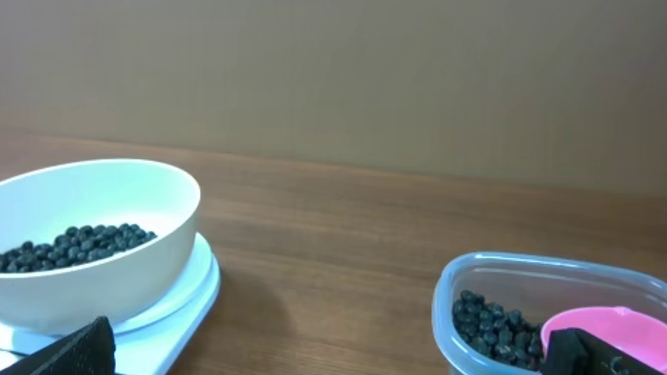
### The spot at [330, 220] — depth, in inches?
20.1 in.

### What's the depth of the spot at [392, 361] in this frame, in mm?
334 mm.

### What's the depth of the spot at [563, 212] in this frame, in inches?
21.1 in.

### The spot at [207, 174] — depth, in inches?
24.2 in.

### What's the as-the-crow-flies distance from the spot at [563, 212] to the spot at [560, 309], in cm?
24.6 cm.

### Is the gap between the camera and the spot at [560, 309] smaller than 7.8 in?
Nope.

